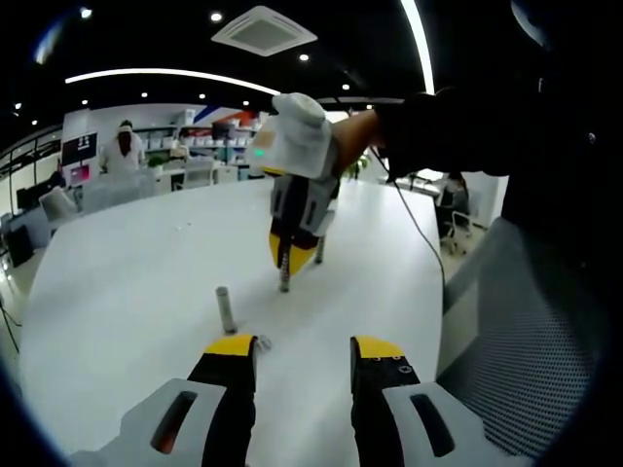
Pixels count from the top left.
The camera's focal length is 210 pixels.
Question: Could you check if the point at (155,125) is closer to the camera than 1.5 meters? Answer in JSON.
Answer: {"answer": false}

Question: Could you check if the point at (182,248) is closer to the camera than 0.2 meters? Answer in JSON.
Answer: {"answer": false}

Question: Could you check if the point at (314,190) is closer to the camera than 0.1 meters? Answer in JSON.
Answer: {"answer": false}

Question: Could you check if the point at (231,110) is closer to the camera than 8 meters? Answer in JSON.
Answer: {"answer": true}

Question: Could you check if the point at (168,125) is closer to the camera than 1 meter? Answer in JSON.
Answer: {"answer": false}

